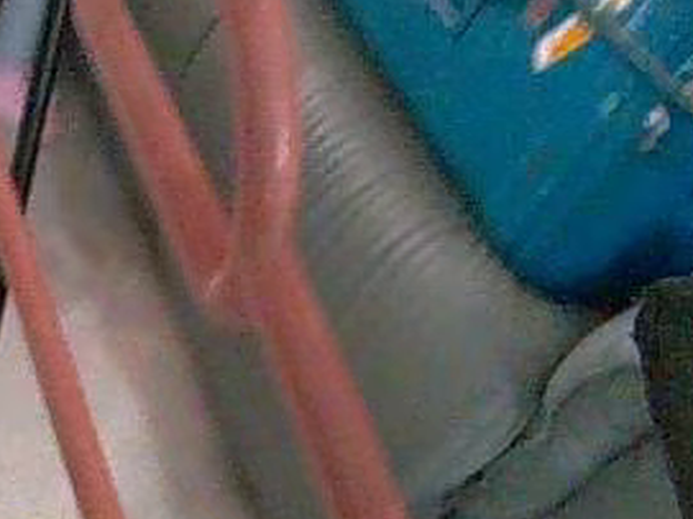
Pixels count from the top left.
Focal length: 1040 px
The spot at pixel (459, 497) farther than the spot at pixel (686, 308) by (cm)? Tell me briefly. 71.3 cm, approximately.
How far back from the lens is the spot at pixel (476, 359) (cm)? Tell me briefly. 76.8 cm.
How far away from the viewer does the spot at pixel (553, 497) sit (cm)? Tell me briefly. The spot at pixel (553, 497) sits about 76.3 cm away.
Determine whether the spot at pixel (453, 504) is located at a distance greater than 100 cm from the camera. nope
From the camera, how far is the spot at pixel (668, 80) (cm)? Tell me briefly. Close to 71.2 cm.
